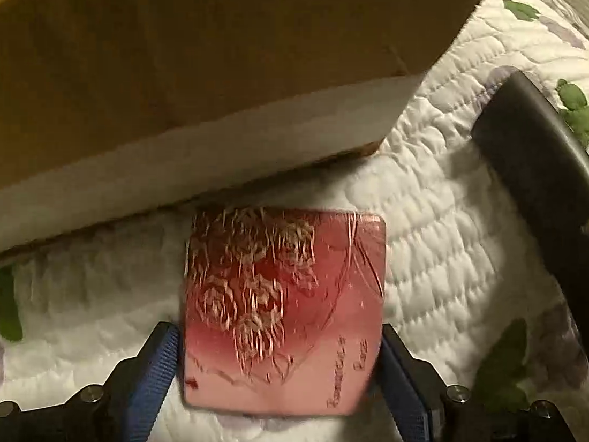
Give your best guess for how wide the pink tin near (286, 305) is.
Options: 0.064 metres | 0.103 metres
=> 0.064 metres
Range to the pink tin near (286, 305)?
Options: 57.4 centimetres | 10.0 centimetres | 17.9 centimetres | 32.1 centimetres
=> 10.0 centimetres
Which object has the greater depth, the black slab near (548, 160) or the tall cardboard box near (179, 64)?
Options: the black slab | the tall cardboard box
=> the black slab
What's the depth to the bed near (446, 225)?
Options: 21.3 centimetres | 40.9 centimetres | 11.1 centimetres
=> 11.1 centimetres
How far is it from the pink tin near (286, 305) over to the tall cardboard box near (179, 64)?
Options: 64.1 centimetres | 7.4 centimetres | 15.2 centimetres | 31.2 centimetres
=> 7.4 centimetres
